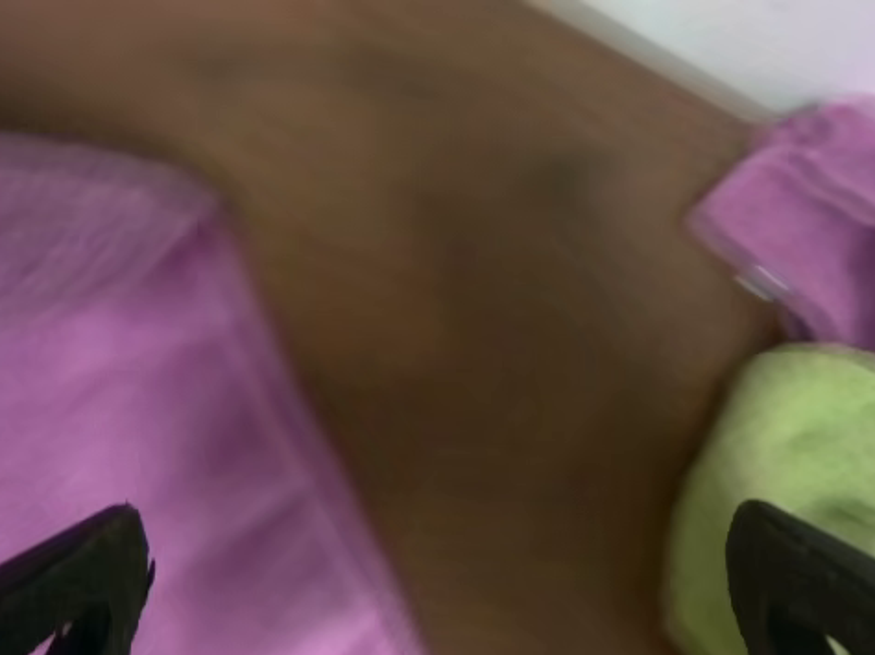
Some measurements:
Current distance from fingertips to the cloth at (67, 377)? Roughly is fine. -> 11 centimetres
